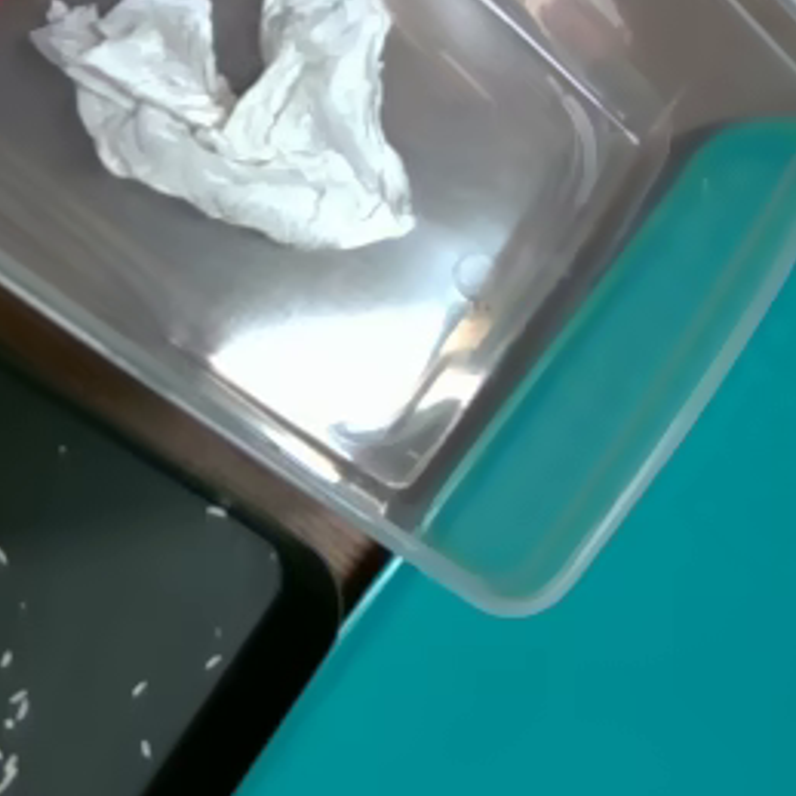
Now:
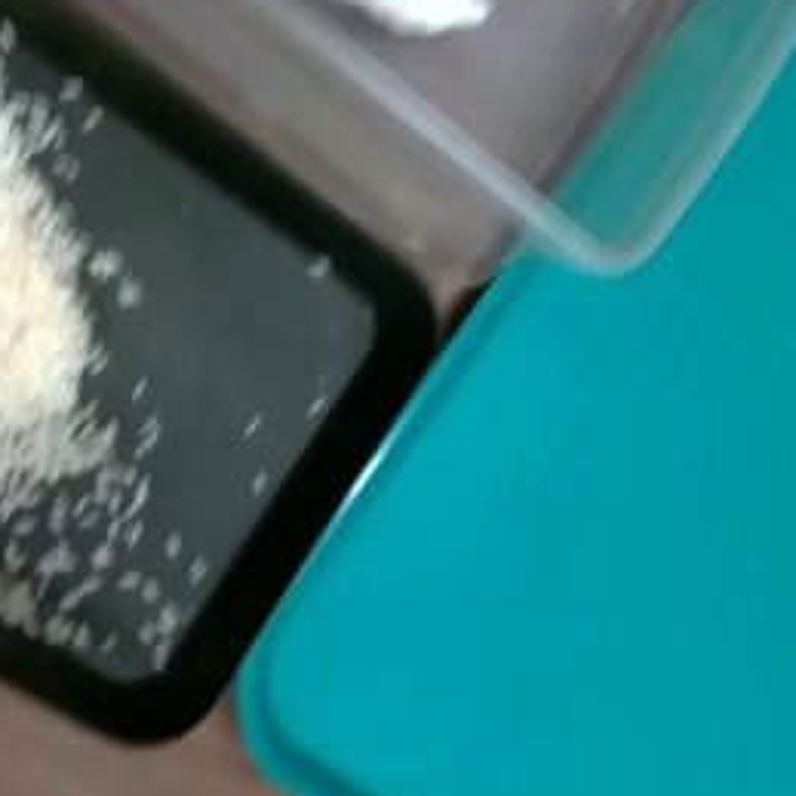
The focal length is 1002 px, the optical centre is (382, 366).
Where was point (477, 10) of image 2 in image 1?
[401, 224]
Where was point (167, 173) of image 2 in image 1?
[40, 414]
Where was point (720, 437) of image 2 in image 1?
[681, 663]
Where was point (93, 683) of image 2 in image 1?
out of view
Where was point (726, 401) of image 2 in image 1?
[690, 622]
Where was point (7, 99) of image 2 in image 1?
out of view
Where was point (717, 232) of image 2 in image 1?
[688, 435]
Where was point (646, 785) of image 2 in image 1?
out of view
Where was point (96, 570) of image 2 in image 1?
out of view
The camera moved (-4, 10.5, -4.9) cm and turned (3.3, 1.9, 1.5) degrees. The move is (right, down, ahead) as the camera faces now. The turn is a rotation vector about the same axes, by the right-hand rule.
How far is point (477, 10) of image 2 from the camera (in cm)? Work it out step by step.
Same point in image 1: (401, 224)
Lens distortion: small
Without the rotation = (401, 224) rotated by (-3.3, -1.9, -1.5) degrees = (365, 282)
Parallax in y = 282 - 10 = 272 px
Pixels from centre = 282 - 366 = -84 px
Depth = (focal length * move down - pixels from centre * move ahead) / parallax = (1002 * 10.5 - (-84) * (-4.9)) / 272 = (10521 - 411.6) / 272 = 10109.4 / 272 = 37.2 cm
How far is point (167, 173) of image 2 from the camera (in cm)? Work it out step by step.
Same point in image 1: (40, 414)
Lens distortion: small
Without the rotation = (40, 414) rotated by (-3.3, -1.9, -1.5) degrees = (3, 483)
Parallax in y = 483 - 173 = 310 px
Pixels from centre = 483 - 366 = 117 px
Depth = (focal length * move down - pixels from centre * move ahead) / parallax = (1002 * 10.5 - 117 * (-4.9)) / 310 = (10521 - (-573.3)) / 310 = 11094.3 / 310 = 35.8 cm
